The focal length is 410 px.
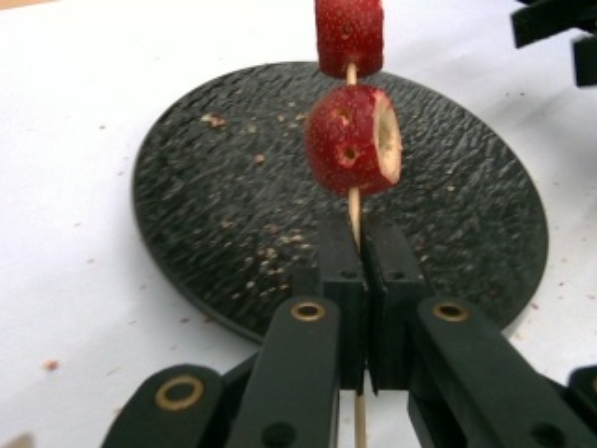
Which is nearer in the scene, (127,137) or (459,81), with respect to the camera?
(127,137)

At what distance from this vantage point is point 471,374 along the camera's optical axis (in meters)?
0.055

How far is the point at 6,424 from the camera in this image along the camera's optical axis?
14.1 cm

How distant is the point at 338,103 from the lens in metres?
0.094

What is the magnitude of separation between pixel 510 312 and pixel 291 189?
0.385ft

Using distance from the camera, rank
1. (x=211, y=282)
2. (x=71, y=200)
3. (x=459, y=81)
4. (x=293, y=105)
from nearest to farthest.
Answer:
(x=211, y=282) < (x=71, y=200) < (x=293, y=105) < (x=459, y=81)

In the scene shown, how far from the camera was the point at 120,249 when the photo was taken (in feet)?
0.624

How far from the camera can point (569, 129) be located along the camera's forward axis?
297 mm

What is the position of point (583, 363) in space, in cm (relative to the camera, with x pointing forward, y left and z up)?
(17.5, -12.7, -6.2)

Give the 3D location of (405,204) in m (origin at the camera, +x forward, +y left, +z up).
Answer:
(0.215, -0.058, 0.011)

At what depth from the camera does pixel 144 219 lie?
0.174m

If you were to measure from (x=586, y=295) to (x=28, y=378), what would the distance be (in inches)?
9.88

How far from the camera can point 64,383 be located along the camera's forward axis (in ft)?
0.494

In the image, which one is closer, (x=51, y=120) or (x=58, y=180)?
(x=58, y=180)

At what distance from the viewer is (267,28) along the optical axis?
34.6cm

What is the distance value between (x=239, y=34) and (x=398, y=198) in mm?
211

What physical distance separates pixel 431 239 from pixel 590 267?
3.67 inches
